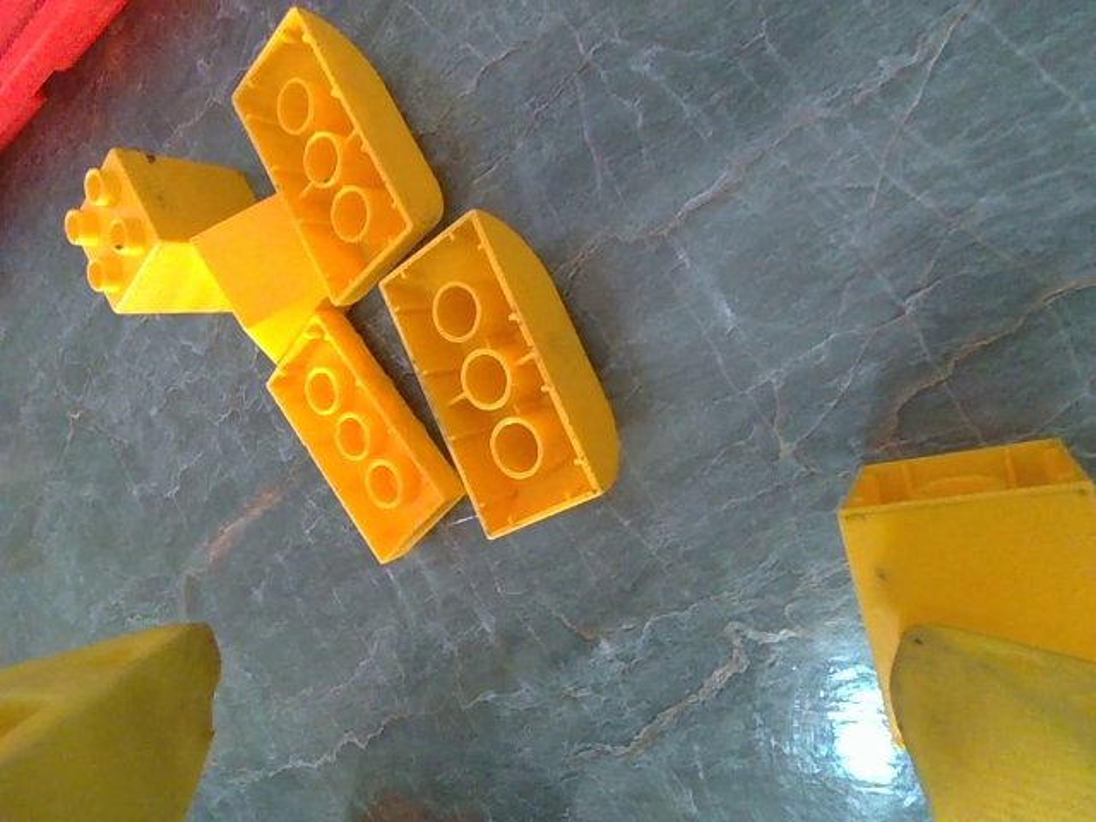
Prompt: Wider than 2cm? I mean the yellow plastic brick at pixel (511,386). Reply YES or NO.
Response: YES

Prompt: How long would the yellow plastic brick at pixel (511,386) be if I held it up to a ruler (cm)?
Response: About 6.3cm

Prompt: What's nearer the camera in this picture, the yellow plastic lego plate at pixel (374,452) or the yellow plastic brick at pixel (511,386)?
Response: The yellow plastic brick

